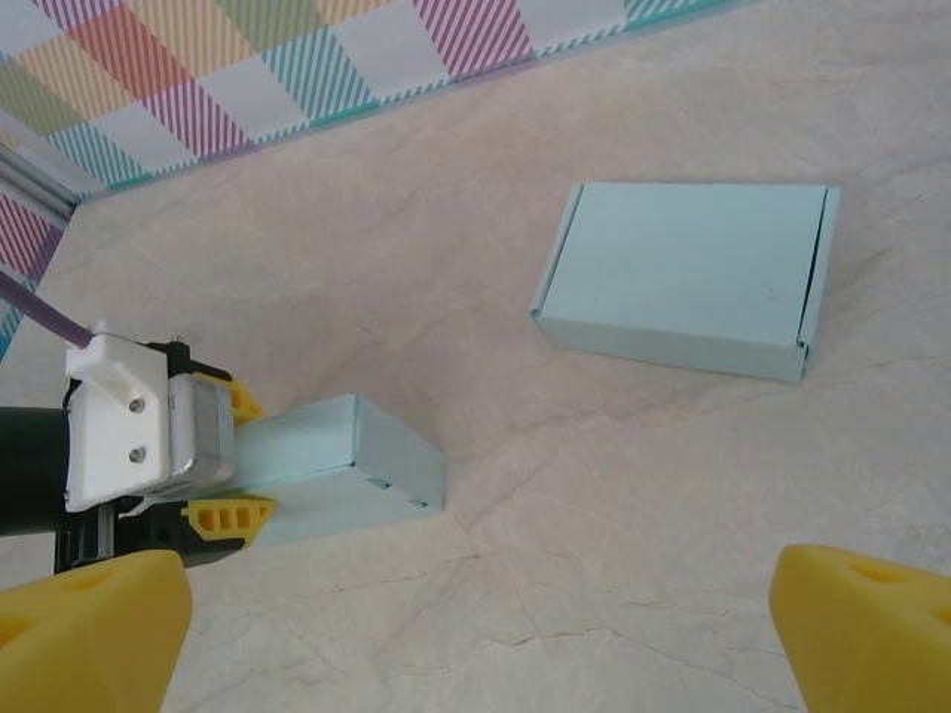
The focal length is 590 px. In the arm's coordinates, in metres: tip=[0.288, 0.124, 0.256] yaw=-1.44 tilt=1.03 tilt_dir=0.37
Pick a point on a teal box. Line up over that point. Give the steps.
Teal box: at (669, 274)
Spot straight below the gripper: (659, 654)
Gap right in the picture ≈ 0.042 m
Gap up in the picture ≈ 0.191 m
Picture right, in the arm's axes = (cos(yaw), sin(yaw)) = (cos(-1.44), sin(-1.44)) = (0.130, -0.991)
Picture up, in the arm's axes = (-sin(yaw), cos(yaw)) = (0.991, 0.130)
Move = gap right × picture right + gap up × picture up = 0.042 × (0.130, -0.991) + 0.191 × (0.991, 0.130) = (0.195, -0.017) m
New position = tip + move = (0.288, 0.124) + (0.195, -0.017) = (0.483, 0.107) m
Distance to move = √(0.195² + (-0.017)²) = 0.196 m
Lined up to begin with (within 0.02 m)? 0.196 ≥ 0.02, so no
